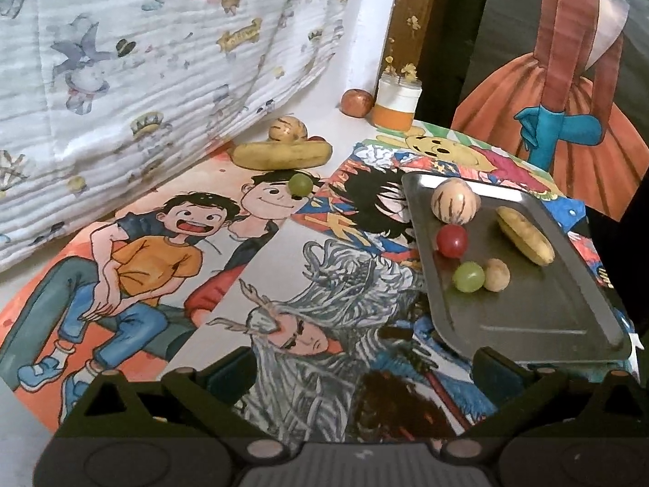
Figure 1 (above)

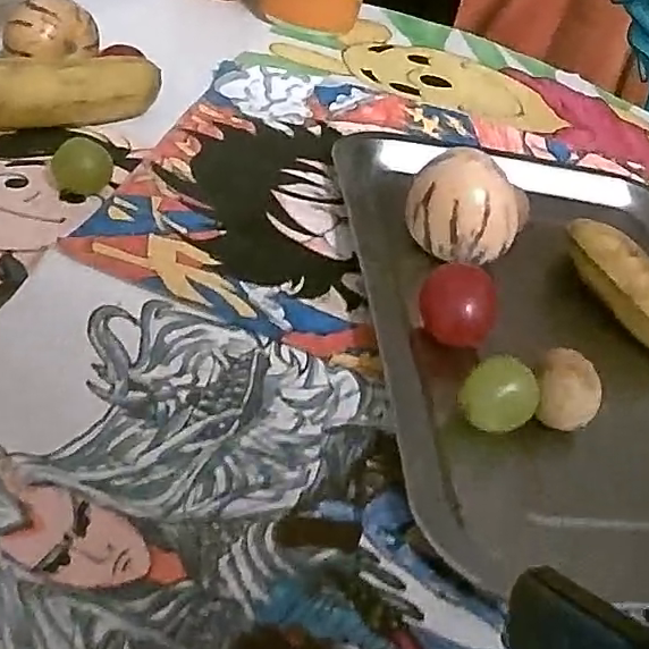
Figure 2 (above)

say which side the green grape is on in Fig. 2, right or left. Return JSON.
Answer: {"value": "right"}
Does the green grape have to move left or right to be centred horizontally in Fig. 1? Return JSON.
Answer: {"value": "left"}
